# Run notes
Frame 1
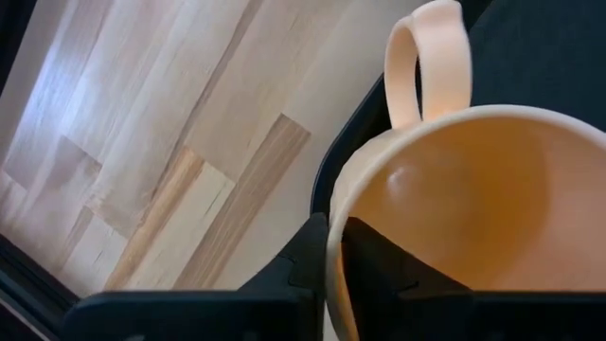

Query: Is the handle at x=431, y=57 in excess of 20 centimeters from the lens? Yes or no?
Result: no
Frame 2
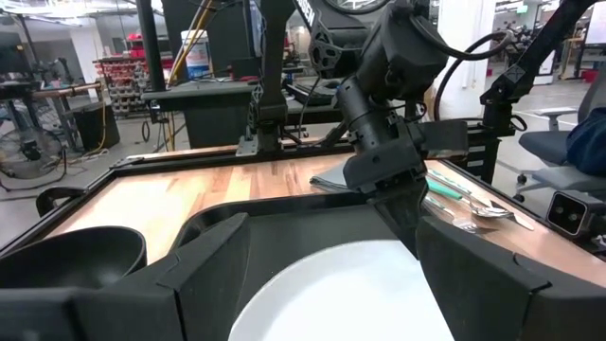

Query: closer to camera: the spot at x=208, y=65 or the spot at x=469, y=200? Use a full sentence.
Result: Of the spot at x=208, y=65 and the spot at x=469, y=200, the one in front from the camera's view is the spot at x=469, y=200.
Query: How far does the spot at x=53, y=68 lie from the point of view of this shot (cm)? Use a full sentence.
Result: In this image, the depth of the spot at x=53, y=68 is roughly 352.9 centimeters.
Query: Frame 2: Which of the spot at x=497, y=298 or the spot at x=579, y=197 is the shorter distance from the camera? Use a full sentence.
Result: Of the two, the spot at x=497, y=298 and the spot at x=579, y=197, the one nearest the camera is the spot at x=497, y=298.
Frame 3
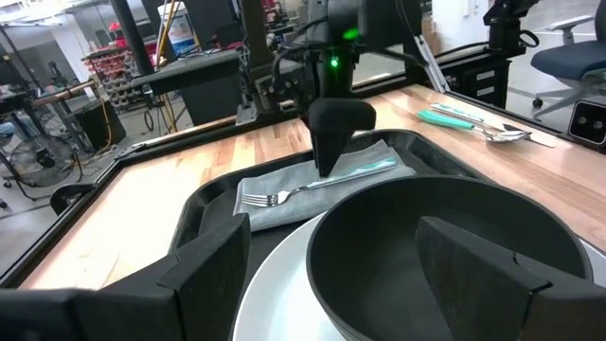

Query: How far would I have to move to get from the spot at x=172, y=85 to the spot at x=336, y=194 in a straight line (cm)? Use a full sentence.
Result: The real-world distance between the spot at x=172, y=85 and the spot at x=336, y=194 is approximately 83.4 centimeters.
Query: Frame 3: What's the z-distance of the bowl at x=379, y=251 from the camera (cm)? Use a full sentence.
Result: The depth at the bowl at x=379, y=251 is 24.9 centimeters.
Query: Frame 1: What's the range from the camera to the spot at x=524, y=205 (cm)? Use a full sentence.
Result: Relative to the camera, the spot at x=524, y=205 sits at a depth of 11.0 centimeters.
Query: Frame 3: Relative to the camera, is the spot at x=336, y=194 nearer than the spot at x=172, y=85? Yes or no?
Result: yes
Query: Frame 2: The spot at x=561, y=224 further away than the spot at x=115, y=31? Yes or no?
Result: no
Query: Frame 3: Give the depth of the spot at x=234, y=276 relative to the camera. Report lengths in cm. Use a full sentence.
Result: From where the picture was taken, the spot at x=234, y=276 is about 8.6 centimeters away.
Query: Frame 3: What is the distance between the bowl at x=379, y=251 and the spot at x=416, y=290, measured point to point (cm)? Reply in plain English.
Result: Straight-line distance, the bowl at x=379, y=251 to the spot at x=416, y=290: 4.0 centimeters.
